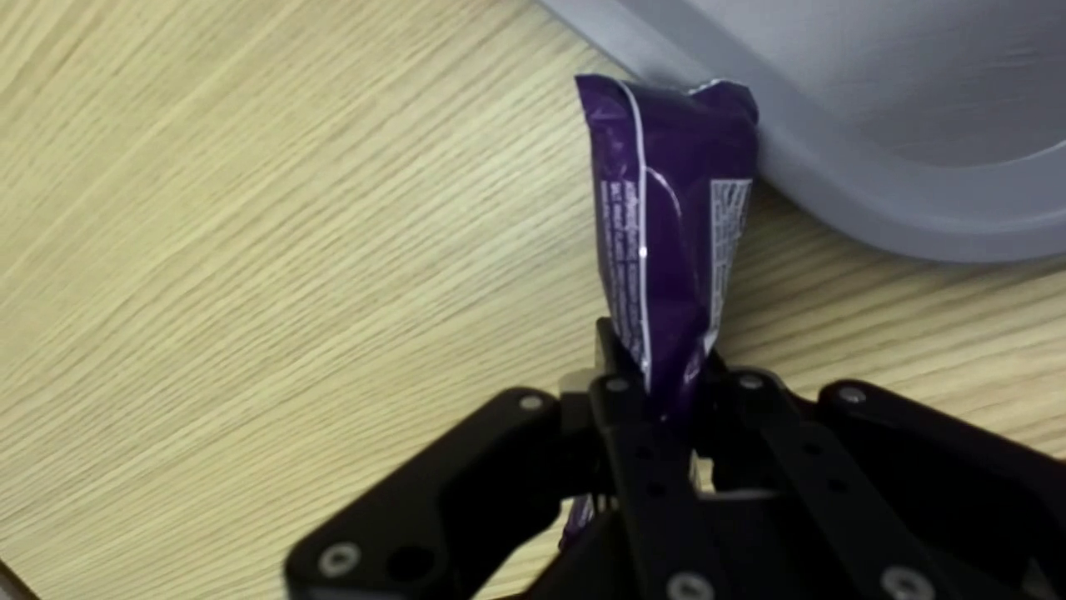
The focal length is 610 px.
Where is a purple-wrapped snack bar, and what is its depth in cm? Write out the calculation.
Position in the image: (679, 216)
Opposite edges: (597, 252), (740, 234)
Size in pixels = √((740 - 597)² + (252 - 234)²) = 144 px
Physical size ≈ 3.1 cm
Distance from the camera = focal length × physical size / size in pixels = 610 × 3.1 / 144 = 13.1 cm
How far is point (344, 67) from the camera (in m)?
0.19
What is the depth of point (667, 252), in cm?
12.4
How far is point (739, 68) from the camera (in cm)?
15.2
